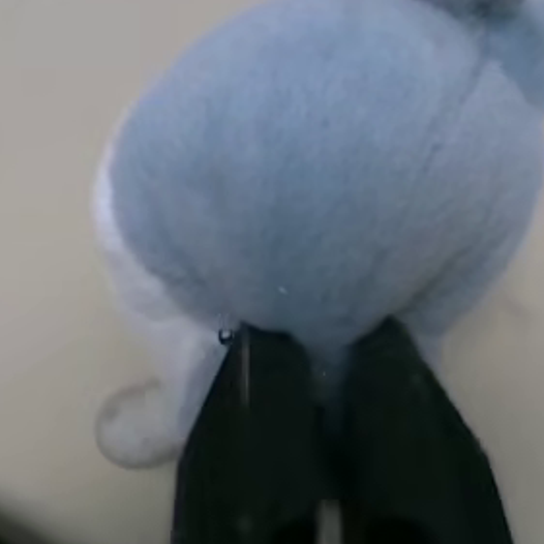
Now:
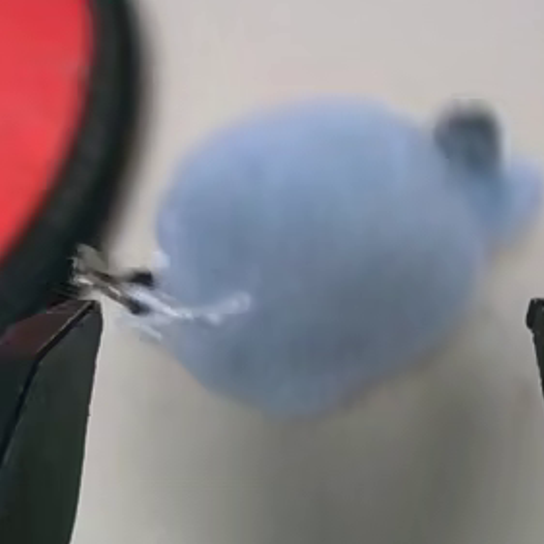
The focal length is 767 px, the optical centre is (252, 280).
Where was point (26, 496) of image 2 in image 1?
on the gripper
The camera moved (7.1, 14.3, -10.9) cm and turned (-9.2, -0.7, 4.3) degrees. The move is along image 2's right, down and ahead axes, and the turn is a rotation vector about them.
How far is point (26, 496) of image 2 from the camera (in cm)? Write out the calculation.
In image 1: it moves with the camera, so can't triangulate
Estimated depth ≈ 8.8 cm
